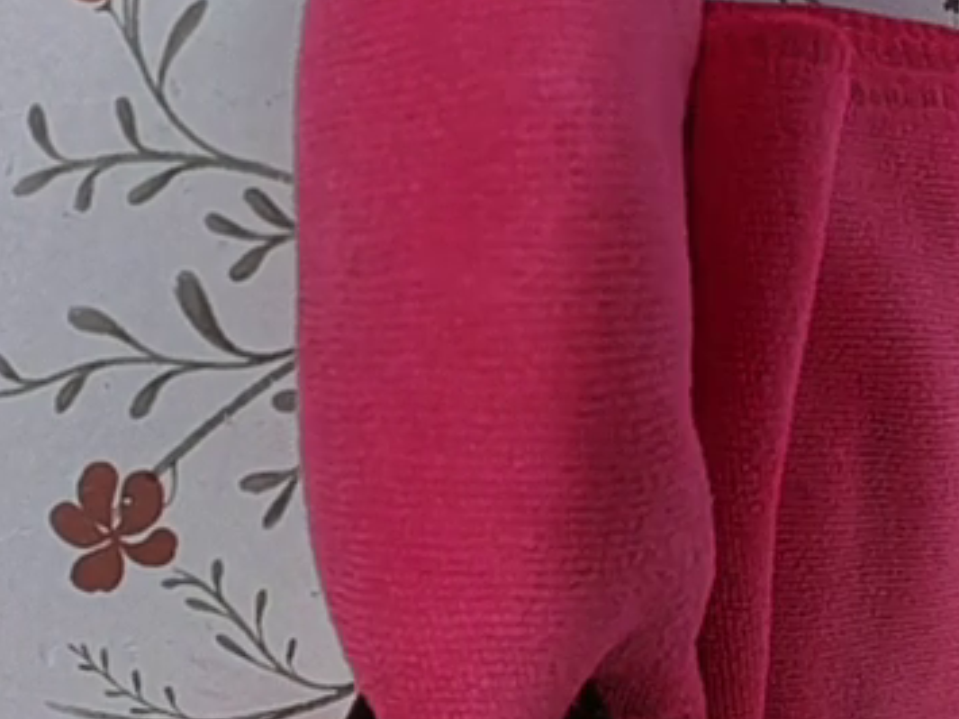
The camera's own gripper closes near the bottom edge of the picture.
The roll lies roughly 1.8 inches from the fingertips.
